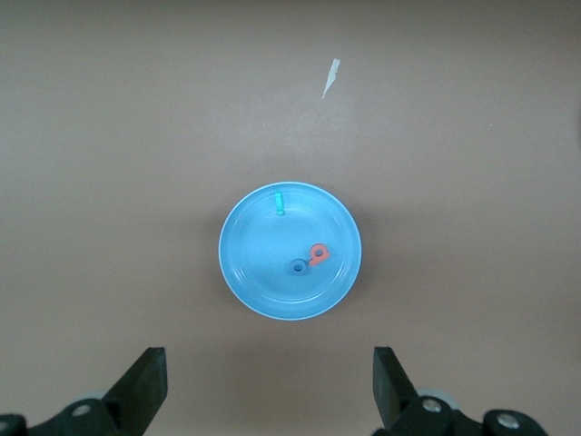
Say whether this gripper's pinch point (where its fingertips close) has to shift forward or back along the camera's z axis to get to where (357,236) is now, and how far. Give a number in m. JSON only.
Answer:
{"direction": "forward", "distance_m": 0.319}

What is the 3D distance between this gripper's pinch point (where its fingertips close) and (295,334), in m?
0.38

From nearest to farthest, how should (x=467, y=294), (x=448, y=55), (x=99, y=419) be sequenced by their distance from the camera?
(x=99, y=419) → (x=448, y=55) → (x=467, y=294)

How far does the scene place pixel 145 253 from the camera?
1.699ft

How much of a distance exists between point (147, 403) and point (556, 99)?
0.58 m

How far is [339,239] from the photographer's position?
499 millimetres

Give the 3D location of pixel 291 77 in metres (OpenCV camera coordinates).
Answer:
(-0.002, -0.195, 0.475)

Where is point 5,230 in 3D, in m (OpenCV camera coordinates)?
(-0.426, 0.012, 0.517)

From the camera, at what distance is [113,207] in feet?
1.67

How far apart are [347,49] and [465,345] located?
0.46 meters

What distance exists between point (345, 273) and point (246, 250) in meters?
0.14

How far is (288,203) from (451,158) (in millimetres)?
236

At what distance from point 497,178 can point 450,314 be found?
208 mm

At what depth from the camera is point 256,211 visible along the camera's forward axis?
1.631ft

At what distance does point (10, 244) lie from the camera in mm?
520

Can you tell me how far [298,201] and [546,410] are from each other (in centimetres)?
50.2

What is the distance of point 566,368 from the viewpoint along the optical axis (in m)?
0.53

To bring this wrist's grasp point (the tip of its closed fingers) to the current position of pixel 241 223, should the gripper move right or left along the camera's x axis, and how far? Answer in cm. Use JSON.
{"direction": "left", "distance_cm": 6.3}

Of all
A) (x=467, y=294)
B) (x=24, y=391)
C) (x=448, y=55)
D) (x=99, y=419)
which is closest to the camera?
(x=99, y=419)

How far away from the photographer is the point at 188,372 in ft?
1.79

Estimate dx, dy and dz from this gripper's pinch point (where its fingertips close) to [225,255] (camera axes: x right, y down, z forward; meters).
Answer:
(-0.085, -0.015, 0.331)

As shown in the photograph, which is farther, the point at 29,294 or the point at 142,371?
the point at 29,294

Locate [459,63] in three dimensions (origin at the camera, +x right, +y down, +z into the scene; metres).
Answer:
(0.223, -0.213, 0.467)

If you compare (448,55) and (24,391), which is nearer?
(448,55)

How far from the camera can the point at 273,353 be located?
0.54 metres

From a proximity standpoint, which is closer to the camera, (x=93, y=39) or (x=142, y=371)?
(x=142, y=371)

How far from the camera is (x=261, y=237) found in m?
0.51
